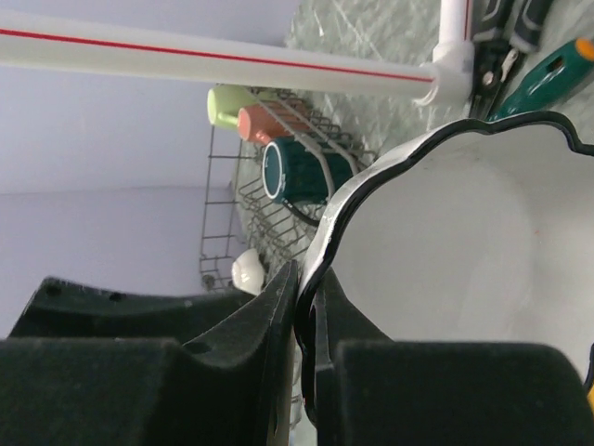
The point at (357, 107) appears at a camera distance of 48.8cm.
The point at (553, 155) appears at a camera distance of 13.9cm.
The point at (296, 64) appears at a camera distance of 25.4cm.
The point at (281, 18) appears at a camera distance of 63.0cm.
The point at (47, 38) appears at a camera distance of 19.8cm.
